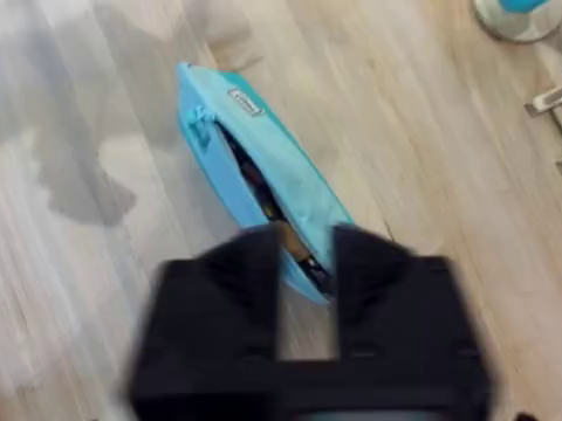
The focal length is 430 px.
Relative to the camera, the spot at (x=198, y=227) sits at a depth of 409 millimetres.
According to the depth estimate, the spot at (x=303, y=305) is 401 millimetres from the camera.
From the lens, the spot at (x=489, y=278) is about 406 millimetres away.
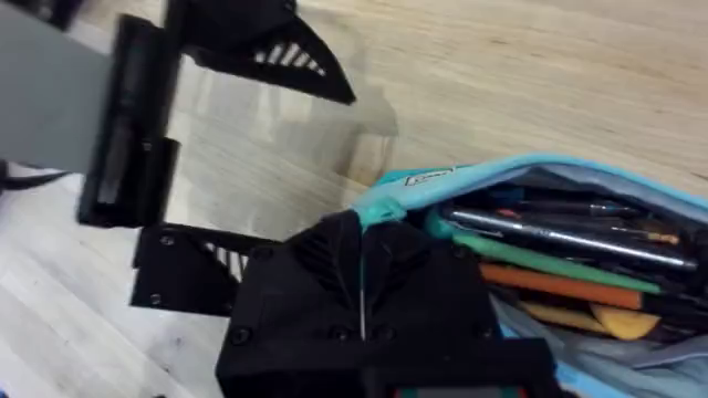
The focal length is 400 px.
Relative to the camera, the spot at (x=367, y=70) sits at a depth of 355 millimetres.
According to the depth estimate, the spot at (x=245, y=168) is 380 millimetres from the camera.
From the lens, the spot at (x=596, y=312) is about 231 millimetres away.
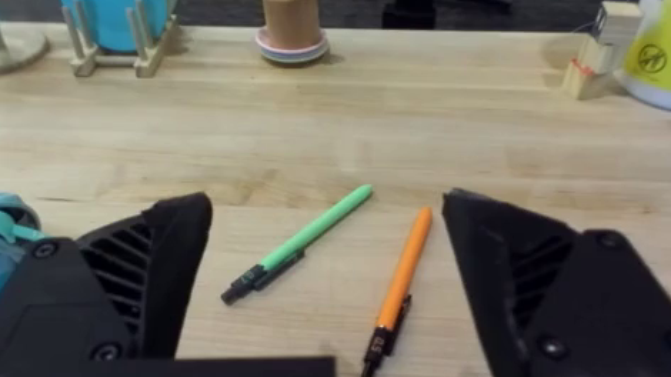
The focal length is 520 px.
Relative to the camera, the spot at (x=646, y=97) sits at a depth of 509 millimetres.
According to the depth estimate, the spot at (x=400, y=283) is 342 millimetres from the camera.
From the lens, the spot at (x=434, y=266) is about 363 millimetres away.
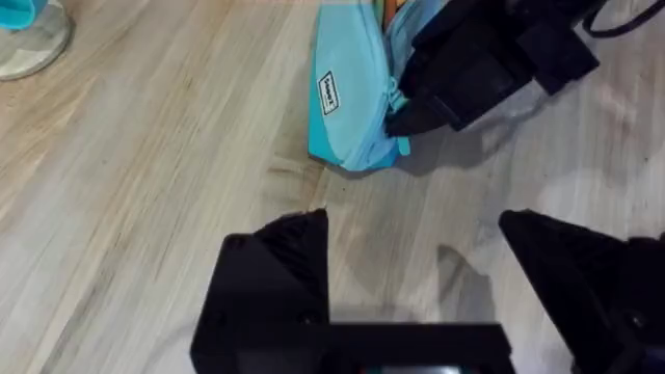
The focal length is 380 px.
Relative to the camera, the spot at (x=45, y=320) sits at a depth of 281 millimetres.
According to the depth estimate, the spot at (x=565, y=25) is 179 millimetres from the camera.
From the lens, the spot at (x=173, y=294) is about 291 millimetres away.
